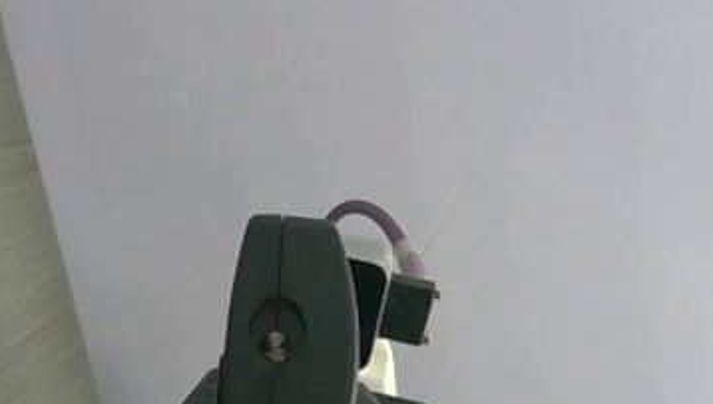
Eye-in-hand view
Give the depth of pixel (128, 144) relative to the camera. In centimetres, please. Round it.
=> Somewhere near 75 cm.
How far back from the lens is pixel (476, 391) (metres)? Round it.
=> Looks like 0.77 m.
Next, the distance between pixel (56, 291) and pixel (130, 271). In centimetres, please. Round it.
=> 7 cm or so.
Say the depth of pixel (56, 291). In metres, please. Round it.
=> I'd say 0.72 m.
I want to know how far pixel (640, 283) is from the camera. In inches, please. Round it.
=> Roughly 30 in from the viewpoint.
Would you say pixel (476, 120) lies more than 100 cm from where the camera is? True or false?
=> False.
